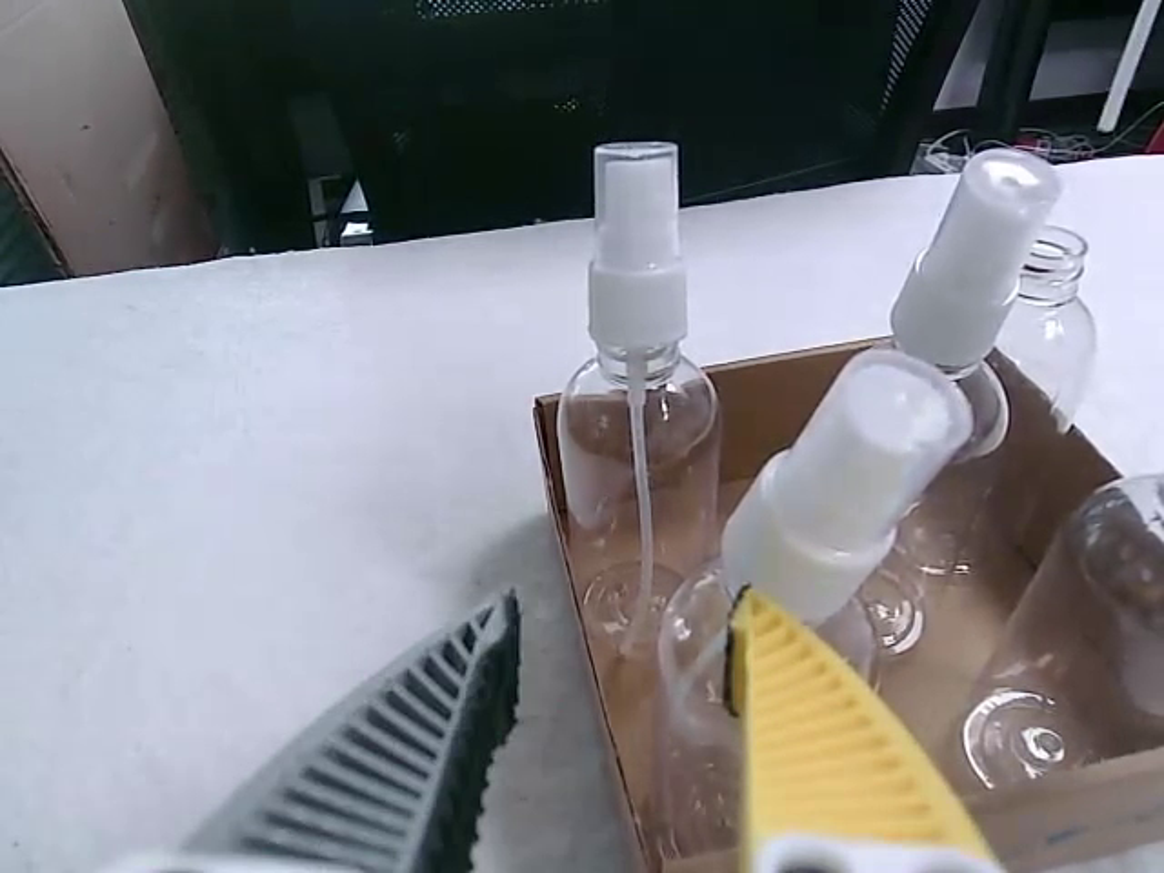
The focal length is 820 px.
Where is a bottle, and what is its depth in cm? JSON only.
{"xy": [641, 408], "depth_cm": 20.5}
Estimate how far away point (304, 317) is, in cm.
42.9
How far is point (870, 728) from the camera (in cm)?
9.6
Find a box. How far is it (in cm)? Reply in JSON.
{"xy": [932, 692], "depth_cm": 24.6}
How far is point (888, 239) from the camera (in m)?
0.456
